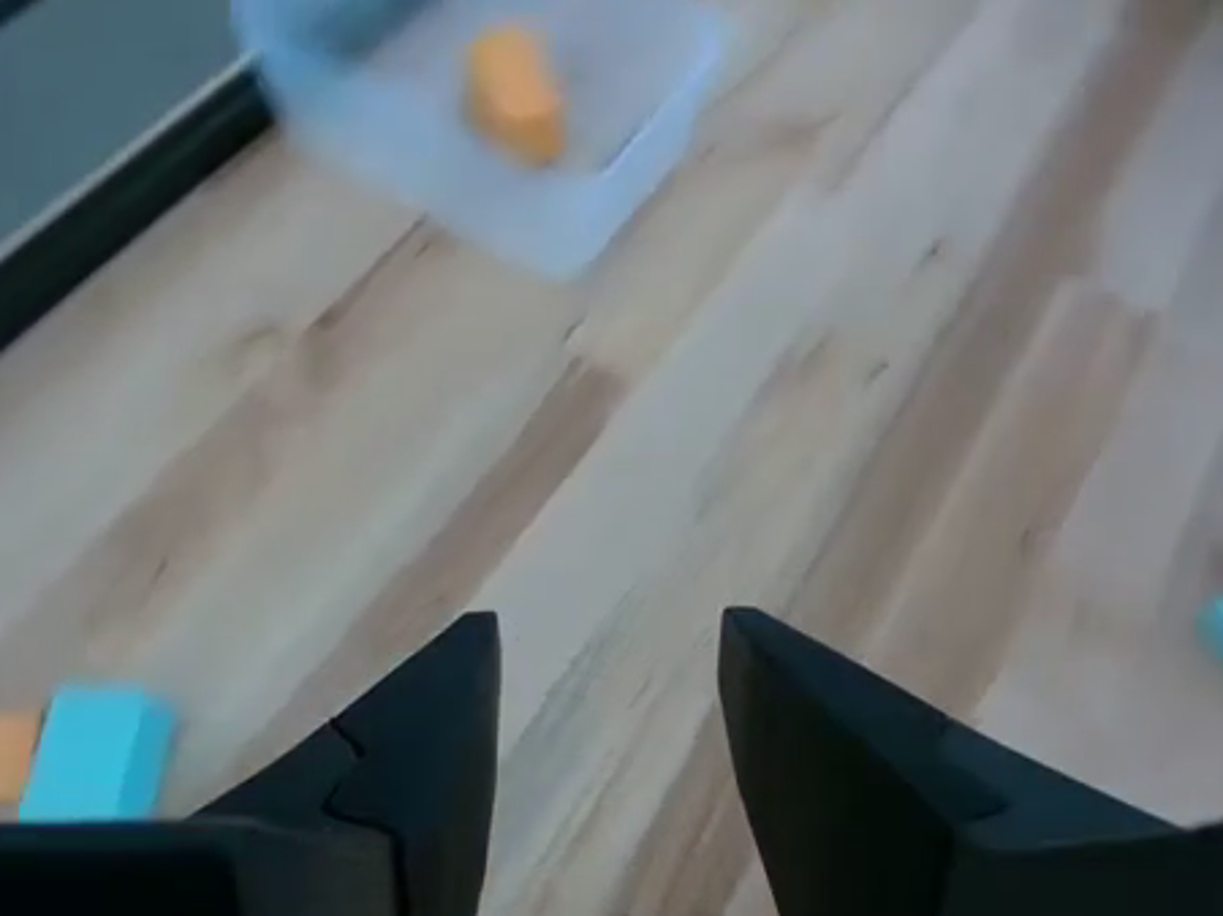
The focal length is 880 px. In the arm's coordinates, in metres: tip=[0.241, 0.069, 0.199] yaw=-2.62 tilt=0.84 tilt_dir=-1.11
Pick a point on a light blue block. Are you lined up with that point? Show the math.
Light blue block: pixel (104, 743)
Spot straight below the gripper: (518, 852)
Gap right in the image ≈ -0.132 m
Gap up in the image ≈ 0.027 m
Image right, in the arm's axes = (cos(yaw), sin(yaw)) = (cos(-2.62), sin(-2.62)) = (-0.867, -0.498)
Image up, in the arm's axes = (-sin(yaw), cos(yaw)) = (0.498, -0.867)
Move = gap right · image right + gap up · image up = -0.132 · (-0.867, -0.498) + 0.027 · (0.498, -0.867) = (0.128, 0.042) m
Goal = tip + move = (0.241, 0.069) + (0.128, 0.042) = (0.369, 0.111) m
Distance to move = √(0.128² + 0.042²) = 0.135 m
Lined up (within 0.02 m)? 0.135 ≥ 0.02, so no
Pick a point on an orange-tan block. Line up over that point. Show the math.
Orange-tan block: pixel (509, 80)
Spot straight below the gripper: (518, 852)
Gap right in the image ≈ -0.010 m
Gap up in the image ≈ 0.332 m
Image right, in the arm's axes = (cos(yaw), sin(yaw)) = (cos(-2.62), sin(-2.62)) = (-0.867, -0.498)
Image up, in the arm's axes = (-sin(yaw), cos(yaw)) = (0.498, -0.867)
Move = gap right · image right + gap up · image up = -0.010 · (-0.867, -0.498) + 0.332 · (0.498, -0.867) = (0.174, -0.283) m
Goal = tip + move = (0.241, 0.069) + (0.174, -0.283) = (0.415, -0.214) m
Distance to move = √(0.174² + (-0.283)²) = 0.332 m
Lined up before the move (within 0.02 m)? 0.332 ≥ 0.02, so no
